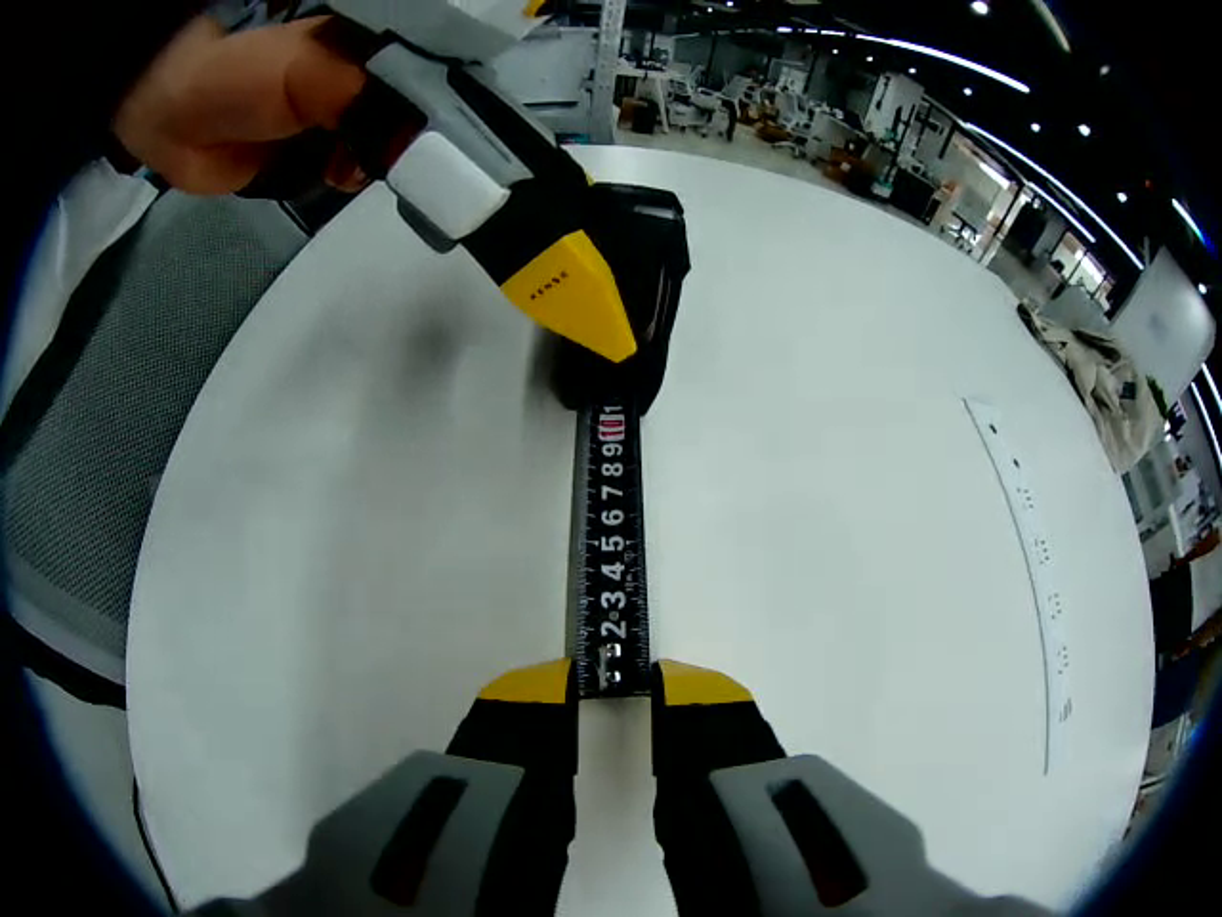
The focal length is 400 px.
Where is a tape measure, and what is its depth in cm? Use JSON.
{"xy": [608, 650], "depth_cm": 11.4}
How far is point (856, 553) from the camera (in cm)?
15.9
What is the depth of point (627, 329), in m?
0.128
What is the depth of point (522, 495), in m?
0.158
